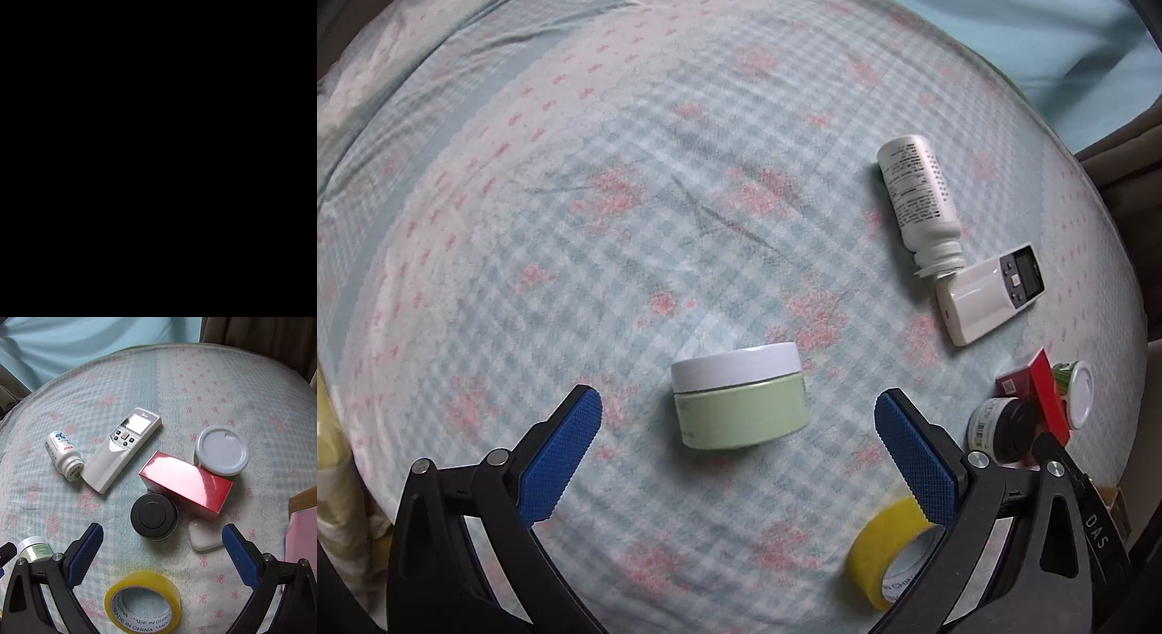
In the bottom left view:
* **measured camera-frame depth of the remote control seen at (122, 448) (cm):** 21.8
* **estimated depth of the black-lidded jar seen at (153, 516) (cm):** 15.4
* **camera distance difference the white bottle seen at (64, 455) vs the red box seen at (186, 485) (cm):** 4.6
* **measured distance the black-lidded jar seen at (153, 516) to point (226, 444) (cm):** 11.9
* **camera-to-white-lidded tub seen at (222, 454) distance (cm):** 16.1
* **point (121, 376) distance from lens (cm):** 31.9
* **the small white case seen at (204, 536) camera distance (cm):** 16.7
